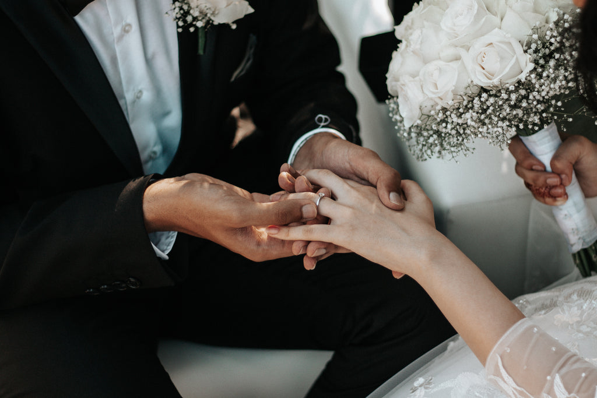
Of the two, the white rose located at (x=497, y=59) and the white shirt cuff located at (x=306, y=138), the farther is the white shirt cuff.
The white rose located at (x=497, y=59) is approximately 0.057 meters in width.
